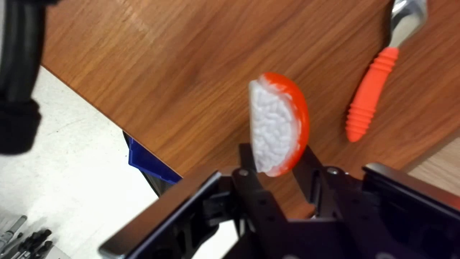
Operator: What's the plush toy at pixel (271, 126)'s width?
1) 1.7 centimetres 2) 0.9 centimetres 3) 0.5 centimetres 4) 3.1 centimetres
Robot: 4
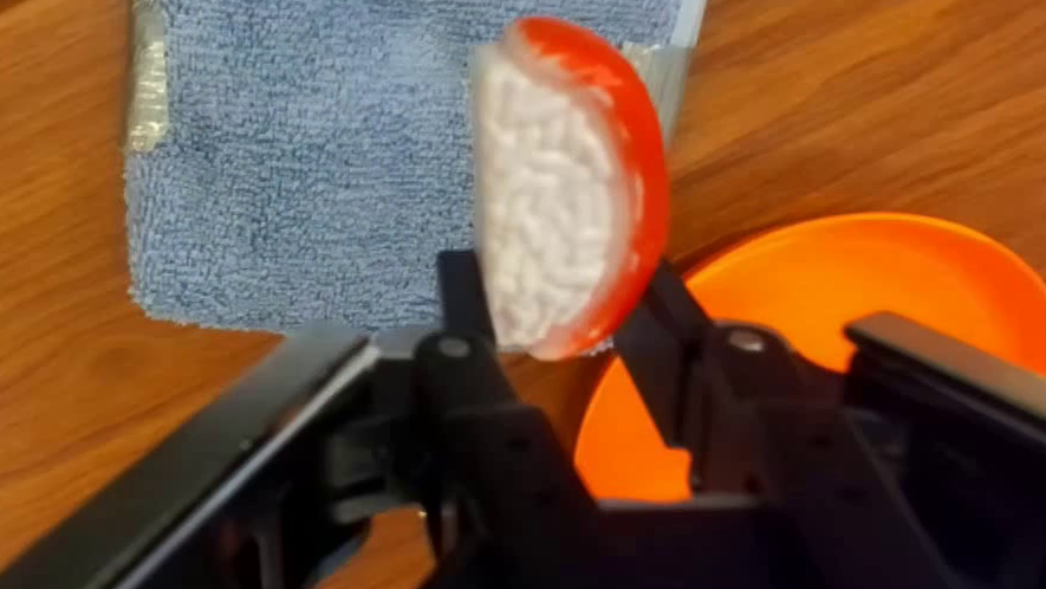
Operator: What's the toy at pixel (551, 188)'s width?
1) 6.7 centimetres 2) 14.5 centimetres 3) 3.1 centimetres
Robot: 3
